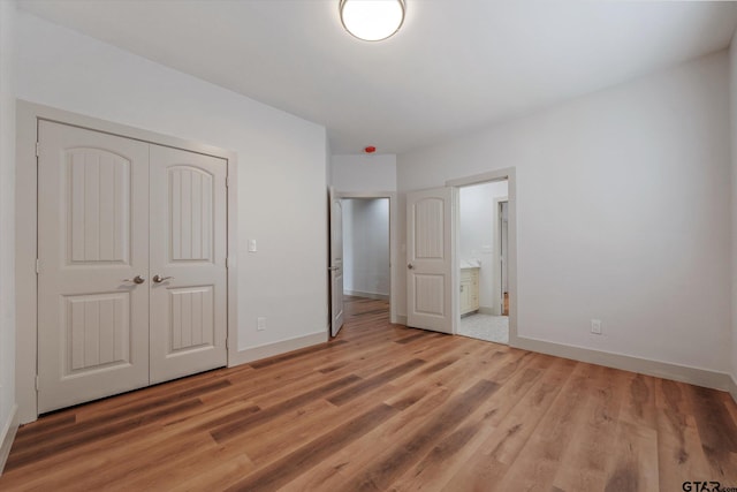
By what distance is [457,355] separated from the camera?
126 inches

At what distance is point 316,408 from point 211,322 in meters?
1.36

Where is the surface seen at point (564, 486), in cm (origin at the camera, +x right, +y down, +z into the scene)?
(91, 111, 139)

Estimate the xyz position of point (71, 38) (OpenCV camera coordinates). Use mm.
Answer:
(-2093, -1463, 2127)

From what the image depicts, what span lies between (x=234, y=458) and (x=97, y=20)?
2902mm

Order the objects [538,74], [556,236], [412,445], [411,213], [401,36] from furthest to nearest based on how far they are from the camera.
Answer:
[411,213] > [556,236] > [538,74] > [401,36] > [412,445]

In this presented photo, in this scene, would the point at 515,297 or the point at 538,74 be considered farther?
the point at 515,297

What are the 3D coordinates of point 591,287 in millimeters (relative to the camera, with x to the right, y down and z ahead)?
(2189, 407, 2961)

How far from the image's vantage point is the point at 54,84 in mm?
2064

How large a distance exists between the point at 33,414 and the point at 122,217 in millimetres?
1395

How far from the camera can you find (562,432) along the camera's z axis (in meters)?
1.82

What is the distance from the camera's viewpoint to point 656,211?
2625 millimetres

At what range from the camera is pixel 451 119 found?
351 centimetres

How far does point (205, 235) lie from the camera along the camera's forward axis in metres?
2.78

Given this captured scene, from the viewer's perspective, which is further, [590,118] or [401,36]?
[590,118]

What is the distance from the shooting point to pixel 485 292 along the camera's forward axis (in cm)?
525

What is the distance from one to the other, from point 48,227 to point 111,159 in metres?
0.62

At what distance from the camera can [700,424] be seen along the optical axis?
1880 mm

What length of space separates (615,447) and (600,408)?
0.49m

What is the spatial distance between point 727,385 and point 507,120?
3032mm

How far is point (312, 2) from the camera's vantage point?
187cm

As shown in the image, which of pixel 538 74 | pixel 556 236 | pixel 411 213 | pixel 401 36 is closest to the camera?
pixel 401 36

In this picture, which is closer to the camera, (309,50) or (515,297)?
(309,50)
